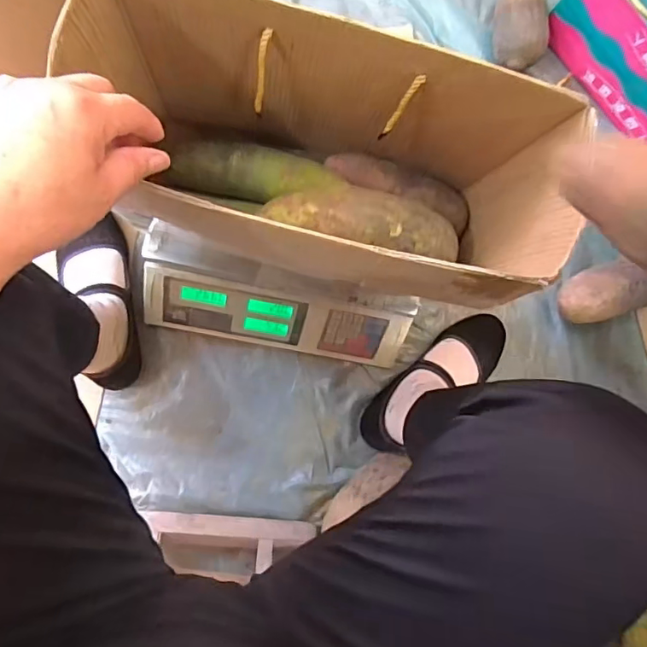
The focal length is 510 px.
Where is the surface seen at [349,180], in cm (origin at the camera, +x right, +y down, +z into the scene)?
(2.6, -14.7, 52.2)

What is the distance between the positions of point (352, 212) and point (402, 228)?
46 millimetres

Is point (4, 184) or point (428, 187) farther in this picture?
point (428, 187)

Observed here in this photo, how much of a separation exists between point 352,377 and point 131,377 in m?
0.289

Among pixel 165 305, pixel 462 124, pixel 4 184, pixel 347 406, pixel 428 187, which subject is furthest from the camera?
pixel 347 406

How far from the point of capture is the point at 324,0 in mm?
740

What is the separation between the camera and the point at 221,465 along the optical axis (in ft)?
2.237

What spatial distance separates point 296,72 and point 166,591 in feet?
1.388

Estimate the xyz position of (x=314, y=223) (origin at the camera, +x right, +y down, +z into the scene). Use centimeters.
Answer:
(-0.8, -8.7, 43.9)

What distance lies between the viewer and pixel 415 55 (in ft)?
1.201

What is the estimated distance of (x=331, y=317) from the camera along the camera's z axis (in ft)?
2.110

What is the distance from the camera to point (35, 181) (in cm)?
22.2

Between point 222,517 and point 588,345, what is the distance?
0.572 meters

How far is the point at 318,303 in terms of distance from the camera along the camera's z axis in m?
0.631

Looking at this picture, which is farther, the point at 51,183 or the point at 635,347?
the point at 635,347

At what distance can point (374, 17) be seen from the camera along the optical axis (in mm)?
725

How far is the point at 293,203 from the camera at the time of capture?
0.442 m

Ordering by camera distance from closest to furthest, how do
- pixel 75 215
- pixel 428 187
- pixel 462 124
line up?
pixel 75 215 → pixel 462 124 → pixel 428 187

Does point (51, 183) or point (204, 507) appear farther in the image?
point (204, 507)

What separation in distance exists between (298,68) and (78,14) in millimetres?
166

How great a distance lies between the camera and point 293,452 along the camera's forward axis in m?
0.695

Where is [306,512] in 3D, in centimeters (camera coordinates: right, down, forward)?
(-2.4, 25.0, 69.2)

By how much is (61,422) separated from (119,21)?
0.295 metres
